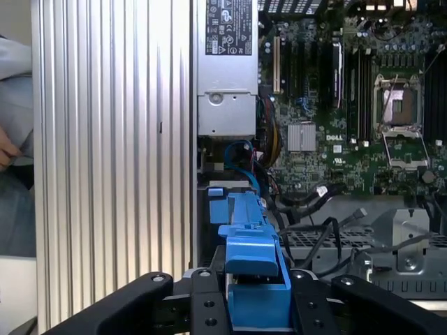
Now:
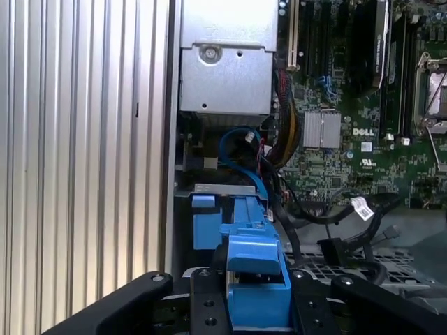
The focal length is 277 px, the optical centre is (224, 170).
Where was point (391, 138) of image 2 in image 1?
[354, 142]
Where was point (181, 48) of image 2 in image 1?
[198, 95]
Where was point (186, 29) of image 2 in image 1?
[200, 84]
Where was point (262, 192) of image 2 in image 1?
[256, 185]
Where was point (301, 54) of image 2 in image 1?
[283, 81]
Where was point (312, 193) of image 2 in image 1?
[297, 186]
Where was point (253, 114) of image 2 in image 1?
[245, 135]
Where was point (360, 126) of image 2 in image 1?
[331, 133]
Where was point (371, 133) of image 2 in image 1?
[340, 138]
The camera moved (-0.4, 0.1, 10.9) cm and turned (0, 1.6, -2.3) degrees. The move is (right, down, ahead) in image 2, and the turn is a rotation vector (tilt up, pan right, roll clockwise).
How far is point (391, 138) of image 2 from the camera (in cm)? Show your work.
Same point in image 1: (354, 142)
Lens distortion: small
Without the rotation = (354, 142) rotated by (0, -1.6, 2.3) degrees = (346, 147)
Parallax in x = 346 - 391 = -45 px
Pixels from centre = 346 - 224 = 122 px
Depth = (focal length × move right - pixels from centre × move ahead) / parallax = (277 × (-0.4) - 122 × 10.9) / (-45) = (-110.8 - 1329.8) / (-45) = -1440.6 / (-45) = 32.0 cm
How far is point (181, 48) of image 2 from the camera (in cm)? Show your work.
Same point in image 1: (198, 95)
Lens distortion: small
Without the rotation = (198, 95) rotated by (0, -1.6, 2.3) degrees = (193, 94)
Parallax in y = 94 - 48 = 46 px
Pixels from centre = 94 - 170 = -76 px
Depth = (focal length × move down - pixels from centre × move ahead) / parallax = (277 × 0.1 - (-76) × 10.9) / 46 = (27.7 - (-828.4)) / 46 = 856.1 / 46 = 18.6 cm
